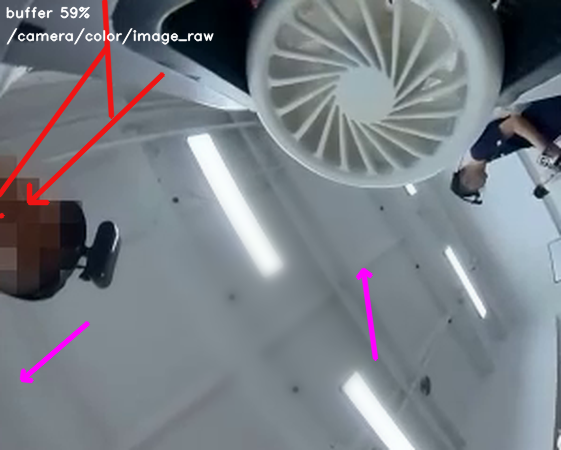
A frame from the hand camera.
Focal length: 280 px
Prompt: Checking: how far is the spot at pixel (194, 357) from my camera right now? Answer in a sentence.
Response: I'd estimate 240 cm.

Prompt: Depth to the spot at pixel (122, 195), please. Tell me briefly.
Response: About 272 cm.

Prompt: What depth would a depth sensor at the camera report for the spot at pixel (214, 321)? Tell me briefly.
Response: 261 cm or so.

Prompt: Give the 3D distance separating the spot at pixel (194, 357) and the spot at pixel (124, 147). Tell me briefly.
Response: Best guess: 212 cm.

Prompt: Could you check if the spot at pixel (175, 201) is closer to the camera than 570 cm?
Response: Yes

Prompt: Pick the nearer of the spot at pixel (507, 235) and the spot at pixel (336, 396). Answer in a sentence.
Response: That would be the spot at pixel (336, 396).

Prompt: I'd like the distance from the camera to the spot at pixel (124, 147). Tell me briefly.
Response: 291 cm, roughly.

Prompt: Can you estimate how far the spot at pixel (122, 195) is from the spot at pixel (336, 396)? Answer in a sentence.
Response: I'd say 291 cm.

